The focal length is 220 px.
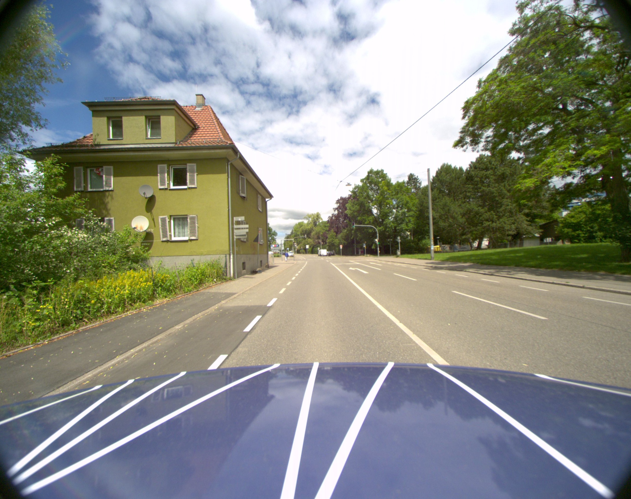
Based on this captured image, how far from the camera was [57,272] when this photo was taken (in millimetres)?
4928

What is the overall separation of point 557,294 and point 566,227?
1058 inches

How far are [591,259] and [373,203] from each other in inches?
1383

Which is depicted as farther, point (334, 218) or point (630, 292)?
point (334, 218)

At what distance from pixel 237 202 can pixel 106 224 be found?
6.66 metres

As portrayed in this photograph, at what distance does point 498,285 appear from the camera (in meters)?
9.26

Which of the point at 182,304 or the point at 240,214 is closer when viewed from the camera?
the point at 182,304

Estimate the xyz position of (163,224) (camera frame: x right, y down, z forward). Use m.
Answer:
(-8.01, -1.44, 11.62)

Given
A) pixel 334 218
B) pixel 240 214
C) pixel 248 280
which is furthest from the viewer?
pixel 334 218

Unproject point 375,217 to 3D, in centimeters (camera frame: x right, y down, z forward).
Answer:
(1354, -797, 5104)

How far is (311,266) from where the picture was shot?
77.0 feet

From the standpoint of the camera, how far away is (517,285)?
926 centimetres

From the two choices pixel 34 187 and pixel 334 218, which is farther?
pixel 334 218

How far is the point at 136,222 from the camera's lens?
11.2 m

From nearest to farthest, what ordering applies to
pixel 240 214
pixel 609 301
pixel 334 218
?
pixel 609 301
pixel 240 214
pixel 334 218

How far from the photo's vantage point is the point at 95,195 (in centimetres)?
1170

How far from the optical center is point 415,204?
47206mm

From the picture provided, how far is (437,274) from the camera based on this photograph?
13.4 meters

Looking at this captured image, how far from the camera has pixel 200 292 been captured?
29.0 ft

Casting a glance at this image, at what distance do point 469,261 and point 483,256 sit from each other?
3.60m

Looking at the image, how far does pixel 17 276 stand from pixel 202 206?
7487 millimetres

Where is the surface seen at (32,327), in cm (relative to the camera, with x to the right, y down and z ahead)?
(-506, 134, 394)

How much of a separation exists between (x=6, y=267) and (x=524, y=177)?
782 inches
